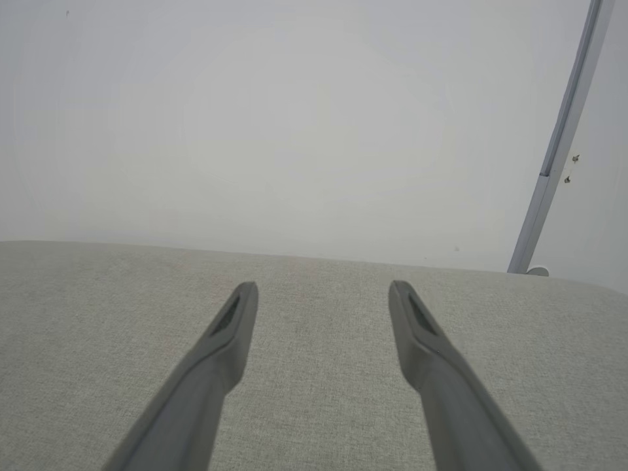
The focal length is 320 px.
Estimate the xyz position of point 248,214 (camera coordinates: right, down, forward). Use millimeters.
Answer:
(-126, -39, 628)

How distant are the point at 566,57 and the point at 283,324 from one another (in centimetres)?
53.4

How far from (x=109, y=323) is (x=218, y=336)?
0.32m

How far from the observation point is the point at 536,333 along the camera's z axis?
0.33 meters

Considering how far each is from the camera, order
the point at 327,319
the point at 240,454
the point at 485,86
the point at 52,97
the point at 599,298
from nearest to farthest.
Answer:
the point at 240,454
the point at 327,319
the point at 599,298
the point at 485,86
the point at 52,97

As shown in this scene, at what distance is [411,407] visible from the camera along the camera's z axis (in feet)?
0.83

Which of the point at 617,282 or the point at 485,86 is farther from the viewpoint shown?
the point at 617,282

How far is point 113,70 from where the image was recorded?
53.4 centimetres

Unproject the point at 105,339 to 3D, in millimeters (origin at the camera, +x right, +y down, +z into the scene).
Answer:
(-203, 102, 315)

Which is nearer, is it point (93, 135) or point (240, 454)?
point (240, 454)

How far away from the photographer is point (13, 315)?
1.156 feet

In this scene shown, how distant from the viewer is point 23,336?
320 millimetres

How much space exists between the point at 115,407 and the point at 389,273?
12.85 inches

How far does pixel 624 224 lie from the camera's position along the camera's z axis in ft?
1.95

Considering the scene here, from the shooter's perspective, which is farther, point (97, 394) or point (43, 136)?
point (43, 136)

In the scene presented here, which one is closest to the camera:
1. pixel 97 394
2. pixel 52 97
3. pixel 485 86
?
pixel 97 394

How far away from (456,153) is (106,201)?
667 mm

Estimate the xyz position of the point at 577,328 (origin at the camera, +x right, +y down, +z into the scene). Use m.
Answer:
(0.282, 0.100, 0.339)

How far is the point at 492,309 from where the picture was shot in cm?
36.5

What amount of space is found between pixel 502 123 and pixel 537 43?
11.3 cm

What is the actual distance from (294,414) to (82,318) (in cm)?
25.4

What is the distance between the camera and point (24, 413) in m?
0.25

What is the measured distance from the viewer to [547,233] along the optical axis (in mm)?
623
